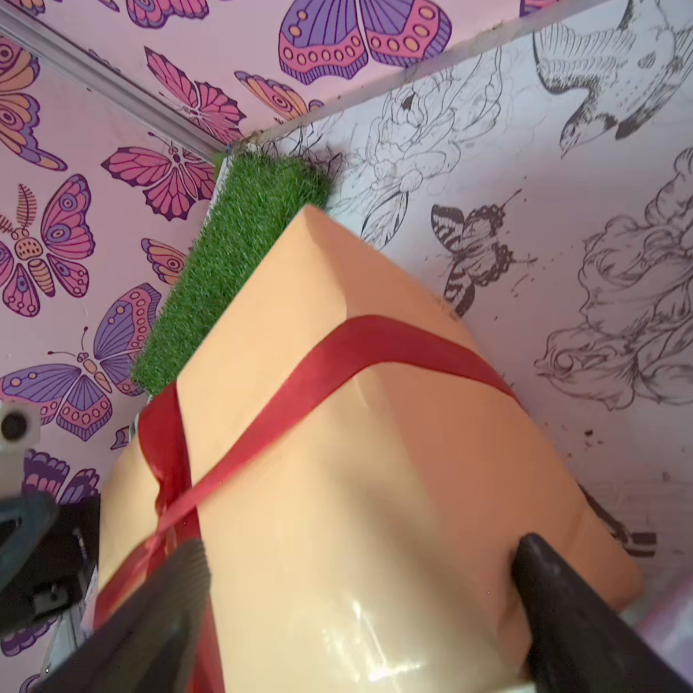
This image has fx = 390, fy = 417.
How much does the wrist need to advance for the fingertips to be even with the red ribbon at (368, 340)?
Looks like 55 mm.

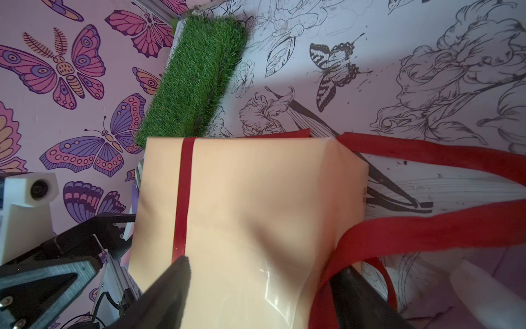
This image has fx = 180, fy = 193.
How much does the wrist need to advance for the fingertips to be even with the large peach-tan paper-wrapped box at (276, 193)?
Looks like 26 mm.

